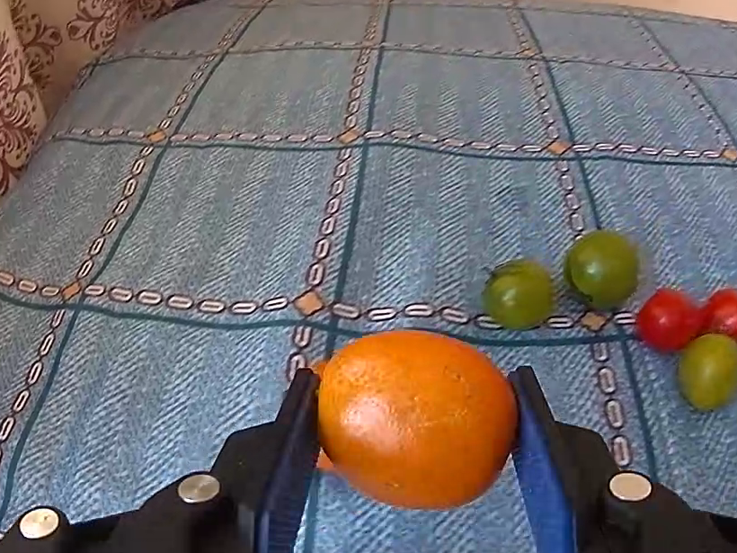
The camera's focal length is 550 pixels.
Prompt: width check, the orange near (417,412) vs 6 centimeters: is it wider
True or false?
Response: false

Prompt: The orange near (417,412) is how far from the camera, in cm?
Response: Looks like 9.5 centimeters.

